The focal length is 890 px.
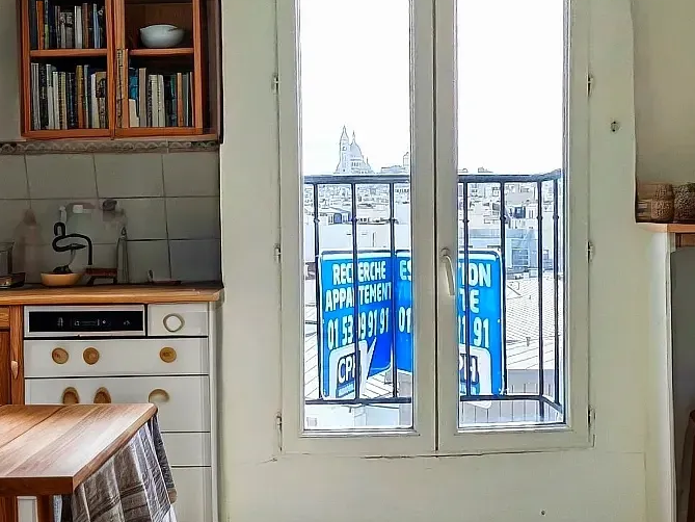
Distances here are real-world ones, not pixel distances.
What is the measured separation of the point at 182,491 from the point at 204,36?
5.28 ft

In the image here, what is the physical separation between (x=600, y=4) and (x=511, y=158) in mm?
595

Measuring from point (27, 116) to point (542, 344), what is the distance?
76.4 inches

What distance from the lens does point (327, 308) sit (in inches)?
119

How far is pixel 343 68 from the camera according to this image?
2995 millimetres

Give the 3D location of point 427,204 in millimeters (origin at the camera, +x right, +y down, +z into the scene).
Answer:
(270, -191, 2988)

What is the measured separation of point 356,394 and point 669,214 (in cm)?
122

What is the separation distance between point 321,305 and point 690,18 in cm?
167

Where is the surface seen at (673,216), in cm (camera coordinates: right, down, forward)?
(110, -15, 296)

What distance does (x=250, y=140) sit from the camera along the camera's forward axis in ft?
9.82

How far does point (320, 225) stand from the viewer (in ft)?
9.93

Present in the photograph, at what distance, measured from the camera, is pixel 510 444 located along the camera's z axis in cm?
302

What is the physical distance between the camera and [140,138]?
10.3ft

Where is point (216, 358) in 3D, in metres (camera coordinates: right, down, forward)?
(-0.44, 0.32, 2.99)

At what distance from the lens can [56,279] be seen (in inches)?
125

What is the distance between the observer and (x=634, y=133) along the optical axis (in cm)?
298

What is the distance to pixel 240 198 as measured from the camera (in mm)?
3009

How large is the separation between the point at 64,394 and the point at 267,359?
2.17 feet
